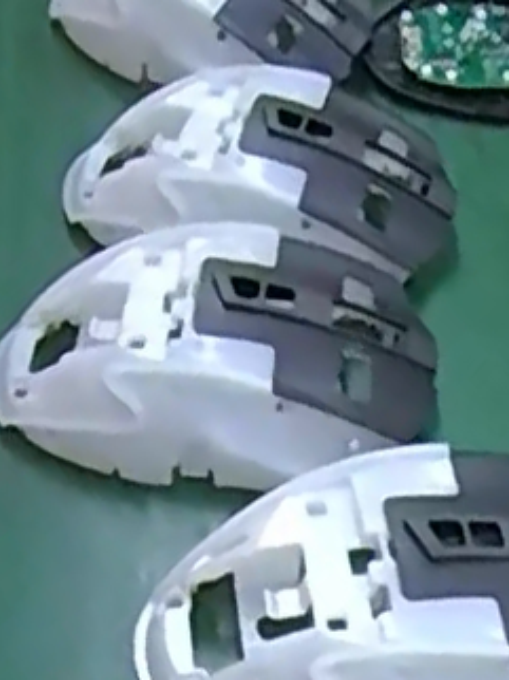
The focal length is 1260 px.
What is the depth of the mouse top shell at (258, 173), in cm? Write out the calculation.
Edge pixels: (69, 165), (455, 210)
Actual size ≈ 11.3 cm
Apparent size = √((455 − 69)² + (210 − 165)²) = 389 px
Depth = focal length × actual size / apparent size = 1260 × 11.3 / 389 = 36.6 cm
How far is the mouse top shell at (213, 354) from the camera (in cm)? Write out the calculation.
Edge pixels: (0, 345), (438, 362)
Actual size ≈ 11.5 cm
Apparent size = √((438 − 0)² + (362 − 345)²) = 438 px
Depth = focal length × actual size / apparent size = 1260 × 11.5 / 438 = 33.1 cm
